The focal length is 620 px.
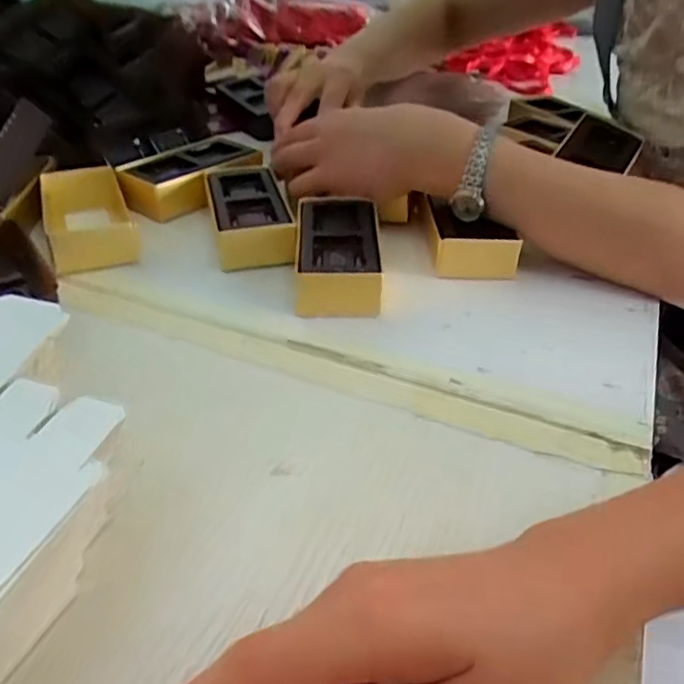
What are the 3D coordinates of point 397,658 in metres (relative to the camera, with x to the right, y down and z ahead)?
(0.014, 0.081, 0.158)

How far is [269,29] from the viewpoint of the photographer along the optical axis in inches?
35.18

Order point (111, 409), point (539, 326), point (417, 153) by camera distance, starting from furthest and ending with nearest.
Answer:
point (417, 153)
point (539, 326)
point (111, 409)

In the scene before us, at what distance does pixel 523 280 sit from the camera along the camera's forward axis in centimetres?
43.5

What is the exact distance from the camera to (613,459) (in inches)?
12.00

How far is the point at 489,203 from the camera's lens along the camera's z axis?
16.88 inches

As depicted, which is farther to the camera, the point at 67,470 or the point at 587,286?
the point at 587,286

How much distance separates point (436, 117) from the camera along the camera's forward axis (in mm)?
430

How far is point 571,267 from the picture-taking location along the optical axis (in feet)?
1.44

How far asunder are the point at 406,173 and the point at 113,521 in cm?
31.0

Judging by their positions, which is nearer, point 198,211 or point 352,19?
point 198,211

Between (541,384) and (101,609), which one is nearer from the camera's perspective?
(101,609)

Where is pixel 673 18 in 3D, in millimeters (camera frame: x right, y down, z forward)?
(269, -262, 501)

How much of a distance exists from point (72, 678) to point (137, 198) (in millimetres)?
380

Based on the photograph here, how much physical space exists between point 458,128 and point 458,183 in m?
0.04

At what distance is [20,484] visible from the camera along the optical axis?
24.0 cm

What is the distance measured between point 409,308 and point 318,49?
59.4 cm

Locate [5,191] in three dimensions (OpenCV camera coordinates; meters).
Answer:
(-0.268, -0.120, 0.494)

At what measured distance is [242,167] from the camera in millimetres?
510

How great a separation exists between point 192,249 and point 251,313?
106 millimetres

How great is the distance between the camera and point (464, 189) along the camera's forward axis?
0.43 m

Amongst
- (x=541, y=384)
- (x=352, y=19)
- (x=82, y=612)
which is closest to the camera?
(x=82, y=612)

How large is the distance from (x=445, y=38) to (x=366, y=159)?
0.48 m
